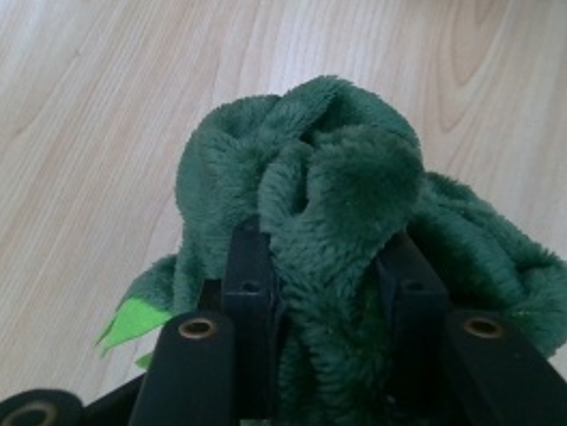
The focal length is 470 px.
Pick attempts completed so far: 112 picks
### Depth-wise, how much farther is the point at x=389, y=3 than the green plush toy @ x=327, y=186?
About 7.2 inches.

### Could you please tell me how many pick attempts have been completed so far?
112 picks

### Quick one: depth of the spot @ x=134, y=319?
About 4.4 inches.

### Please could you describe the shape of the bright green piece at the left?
Pointed, like a leaf tip

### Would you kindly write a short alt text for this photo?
A black robot gripper grasps a soft, dark green plush item above a light wood-grain surface.

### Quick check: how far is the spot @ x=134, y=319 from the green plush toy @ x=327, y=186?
About 2.4 inches.

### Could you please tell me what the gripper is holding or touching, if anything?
A fuzzy dark green plush item

